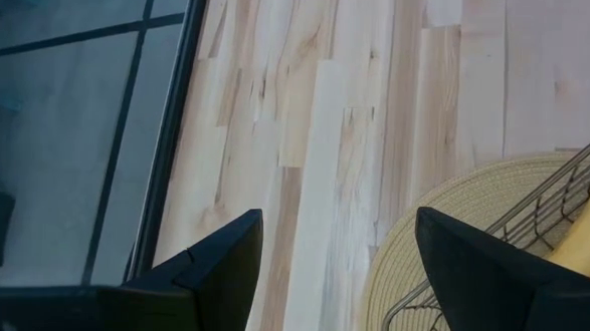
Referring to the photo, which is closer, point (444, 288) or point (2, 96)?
point (444, 288)

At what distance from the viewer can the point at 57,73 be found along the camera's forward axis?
8.208ft

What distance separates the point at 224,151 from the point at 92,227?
1860 millimetres

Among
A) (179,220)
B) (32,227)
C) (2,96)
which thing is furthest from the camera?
(2,96)

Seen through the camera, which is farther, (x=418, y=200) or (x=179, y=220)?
(x=179, y=220)

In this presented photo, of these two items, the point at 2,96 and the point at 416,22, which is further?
the point at 2,96

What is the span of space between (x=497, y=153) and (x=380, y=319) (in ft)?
0.69

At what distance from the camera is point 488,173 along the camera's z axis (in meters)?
0.32

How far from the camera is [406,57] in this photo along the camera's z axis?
386 mm

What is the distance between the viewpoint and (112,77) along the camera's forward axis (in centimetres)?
218.6

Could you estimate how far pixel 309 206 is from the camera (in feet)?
1.32

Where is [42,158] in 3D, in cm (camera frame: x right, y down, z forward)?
(-176.9, -4.6, 233.8)

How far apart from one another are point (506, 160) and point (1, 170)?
3301 mm

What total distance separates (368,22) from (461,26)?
0.11 meters

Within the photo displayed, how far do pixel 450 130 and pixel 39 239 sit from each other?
2608mm

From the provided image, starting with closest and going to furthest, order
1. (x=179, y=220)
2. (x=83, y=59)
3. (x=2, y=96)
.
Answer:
(x=179, y=220), (x=83, y=59), (x=2, y=96)

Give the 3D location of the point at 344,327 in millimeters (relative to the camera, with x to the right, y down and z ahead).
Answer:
(54, 178, 352)

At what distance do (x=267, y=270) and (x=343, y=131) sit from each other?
7.74 inches

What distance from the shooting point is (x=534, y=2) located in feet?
1.10

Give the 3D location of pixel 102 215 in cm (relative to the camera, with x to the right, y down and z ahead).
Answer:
(-112.3, 29.0, 192.9)

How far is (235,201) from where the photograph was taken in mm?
451

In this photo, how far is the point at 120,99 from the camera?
2095 millimetres

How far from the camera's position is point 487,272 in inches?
2.66
